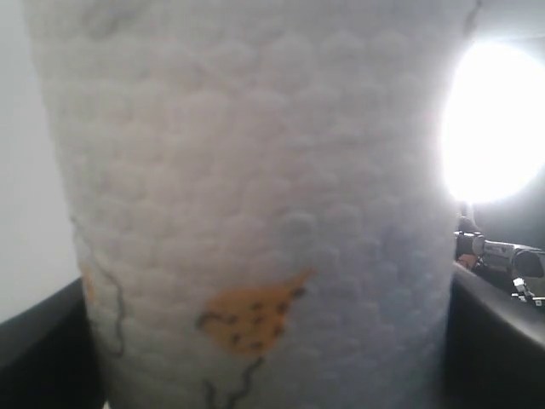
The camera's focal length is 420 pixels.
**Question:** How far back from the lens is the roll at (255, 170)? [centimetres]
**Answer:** ~5.8cm.

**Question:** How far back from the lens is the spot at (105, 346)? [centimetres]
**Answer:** ~7.6cm.

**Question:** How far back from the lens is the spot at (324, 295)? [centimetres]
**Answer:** ~6.5cm.

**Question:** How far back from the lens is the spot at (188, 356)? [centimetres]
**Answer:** ~6.5cm.

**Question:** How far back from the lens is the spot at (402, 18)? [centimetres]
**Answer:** ~5.6cm.

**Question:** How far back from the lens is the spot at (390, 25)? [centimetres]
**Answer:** ~5.6cm.

